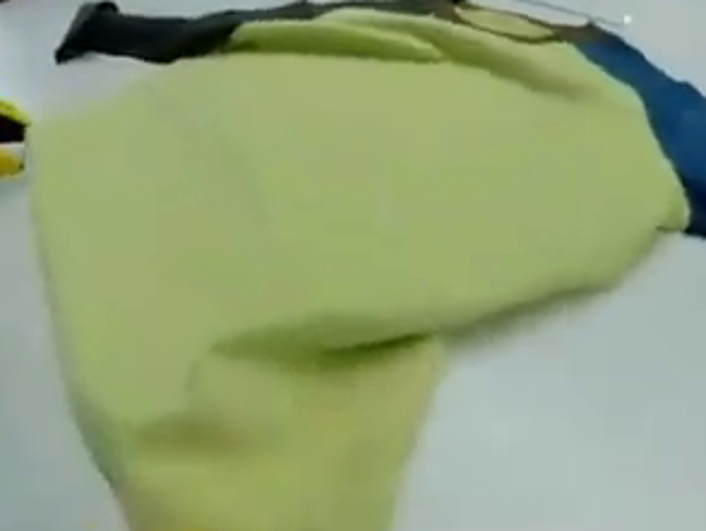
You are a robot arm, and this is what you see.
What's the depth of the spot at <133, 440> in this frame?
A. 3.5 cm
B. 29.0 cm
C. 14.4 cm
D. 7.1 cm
C
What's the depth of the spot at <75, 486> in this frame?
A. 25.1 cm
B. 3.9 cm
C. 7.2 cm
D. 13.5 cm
D
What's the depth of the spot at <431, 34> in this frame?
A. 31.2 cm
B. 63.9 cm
A
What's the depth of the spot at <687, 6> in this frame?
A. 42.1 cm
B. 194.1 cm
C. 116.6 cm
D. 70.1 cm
A
